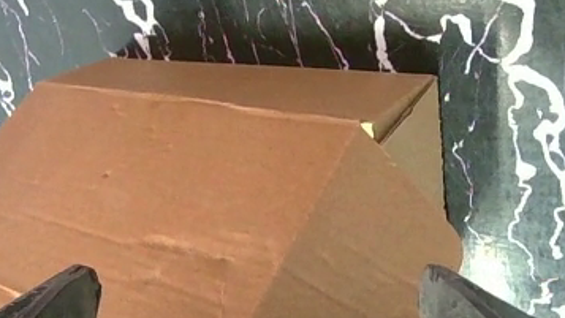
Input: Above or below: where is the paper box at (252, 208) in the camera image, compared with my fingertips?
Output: above
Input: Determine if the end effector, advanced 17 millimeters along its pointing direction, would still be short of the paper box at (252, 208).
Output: yep
